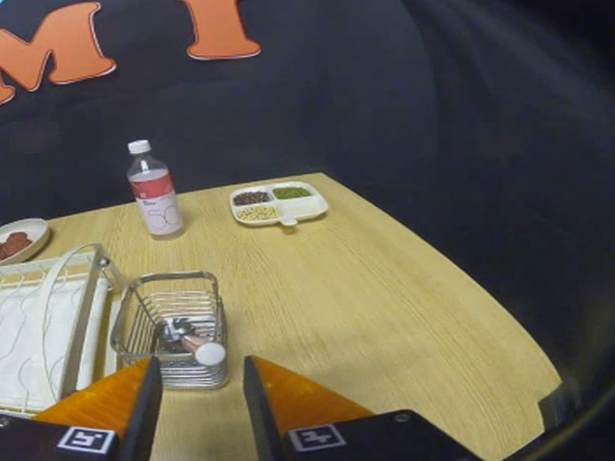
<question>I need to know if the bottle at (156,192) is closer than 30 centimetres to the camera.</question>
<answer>No</answer>
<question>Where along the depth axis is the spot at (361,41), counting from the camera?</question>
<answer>Approximately 64.9 centimetres</answer>
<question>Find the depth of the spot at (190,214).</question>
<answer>Approximately 56.1 centimetres</answer>
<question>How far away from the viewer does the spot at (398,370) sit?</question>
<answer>Approximately 28.7 centimetres</answer>
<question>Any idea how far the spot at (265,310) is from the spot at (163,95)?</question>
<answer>Approximately 52.9 centimetres</answer>
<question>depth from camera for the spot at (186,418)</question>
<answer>Approximately 21.6 centimetres</answer>
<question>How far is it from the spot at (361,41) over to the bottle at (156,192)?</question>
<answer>Approximately 63.0 centimetres</answer>
